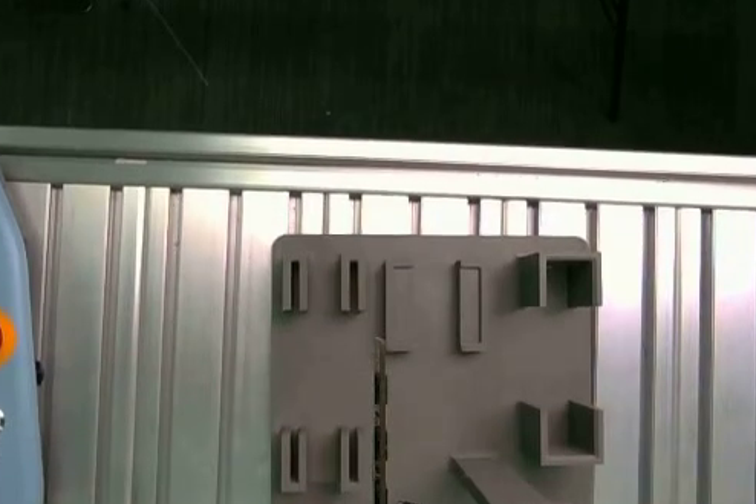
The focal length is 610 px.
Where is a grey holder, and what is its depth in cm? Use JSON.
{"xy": [482, 319], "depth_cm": 38.5}
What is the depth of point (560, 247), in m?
0.40
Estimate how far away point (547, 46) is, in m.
1.23
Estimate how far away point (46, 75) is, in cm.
120.4
